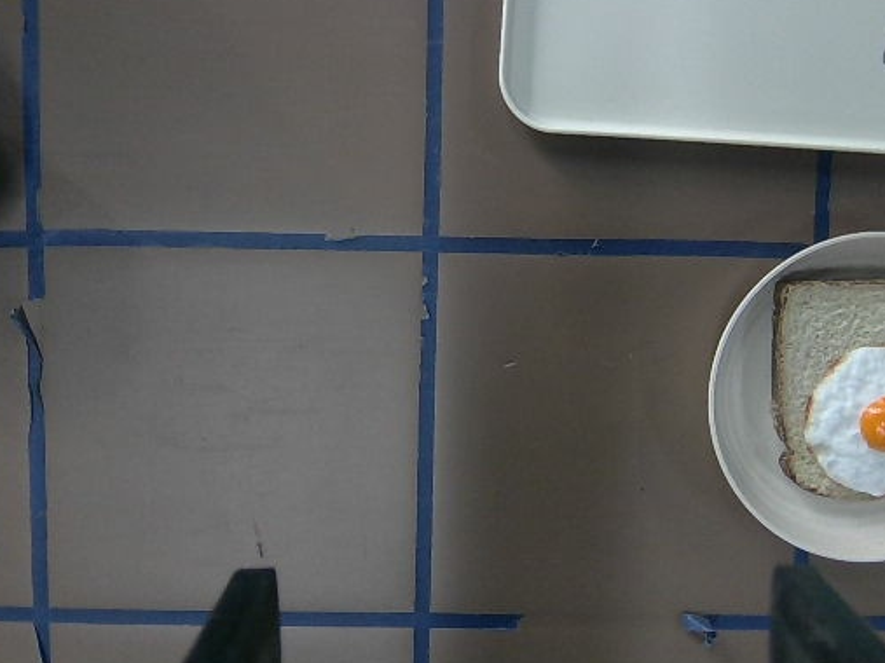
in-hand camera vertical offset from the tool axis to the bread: 0.8 centimetres up
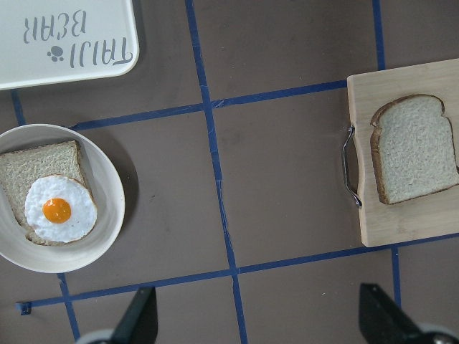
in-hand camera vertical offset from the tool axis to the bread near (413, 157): 4.6 centimetres up
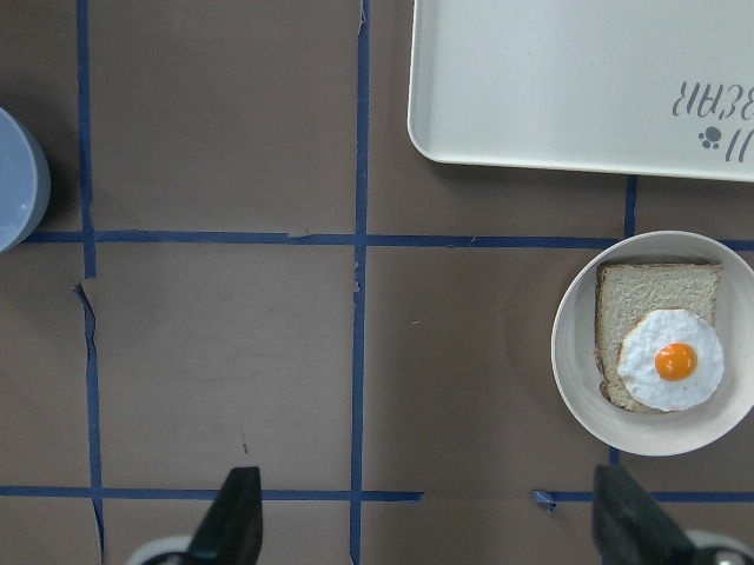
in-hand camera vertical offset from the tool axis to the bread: 1.6 centimetres up
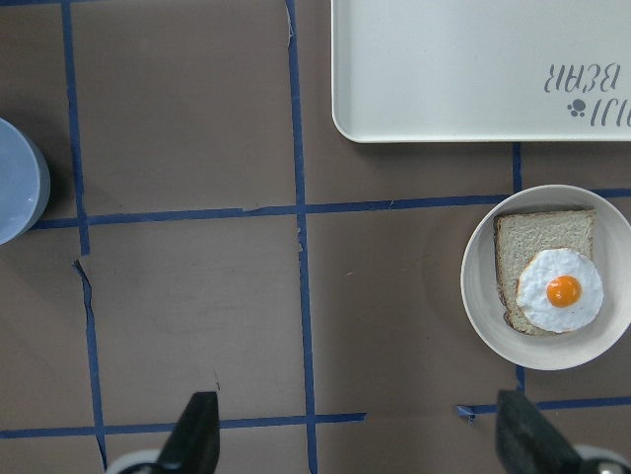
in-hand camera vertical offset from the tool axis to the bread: 2.5 centimetres up
